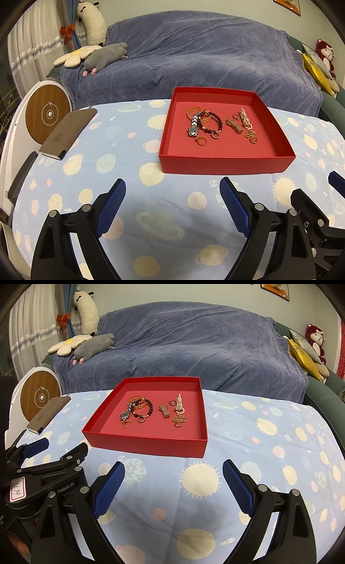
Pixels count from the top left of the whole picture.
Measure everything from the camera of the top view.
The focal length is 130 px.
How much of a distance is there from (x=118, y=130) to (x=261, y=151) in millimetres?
333

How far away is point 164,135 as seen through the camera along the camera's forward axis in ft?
0.751

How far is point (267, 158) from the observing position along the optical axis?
169mm

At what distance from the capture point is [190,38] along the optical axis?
844 millimetres

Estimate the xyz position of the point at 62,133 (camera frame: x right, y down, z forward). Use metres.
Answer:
(-0.343, -0.036, 0.307)

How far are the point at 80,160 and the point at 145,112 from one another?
21.0 centimetres

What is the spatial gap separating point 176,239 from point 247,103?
0.389 metres

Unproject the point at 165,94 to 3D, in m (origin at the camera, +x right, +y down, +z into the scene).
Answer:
(-0.048, -0.311, 0.791)

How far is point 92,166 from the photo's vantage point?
0.241m

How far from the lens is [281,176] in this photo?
191 mm

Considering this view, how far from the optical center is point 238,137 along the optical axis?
0.885 ft

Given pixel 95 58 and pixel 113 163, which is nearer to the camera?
pixel 113 163

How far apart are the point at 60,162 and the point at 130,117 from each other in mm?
232

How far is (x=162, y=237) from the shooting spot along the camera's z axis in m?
0.152

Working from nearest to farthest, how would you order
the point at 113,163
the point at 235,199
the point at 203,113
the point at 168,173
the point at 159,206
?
the point at 235,199 → the point at 159,206 → the point at 168,173 → the point at 113,163 → the point at 203,113

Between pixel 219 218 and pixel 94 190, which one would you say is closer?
pixel 219 218

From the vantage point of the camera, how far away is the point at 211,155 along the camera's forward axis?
24.4 centimetres

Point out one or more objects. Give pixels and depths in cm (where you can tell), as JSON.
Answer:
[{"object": "gold band", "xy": [234, 126]}, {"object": "silver watch", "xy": [193, 128], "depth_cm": 28.5}, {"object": "blue throw", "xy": [194, 60], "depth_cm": 72.5}, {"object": "shallow red box", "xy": [226, 165], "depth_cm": 19.1}, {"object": "pink pearl string", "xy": [245, 120]}, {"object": "dark bead bracelet", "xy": [212, 123]}]
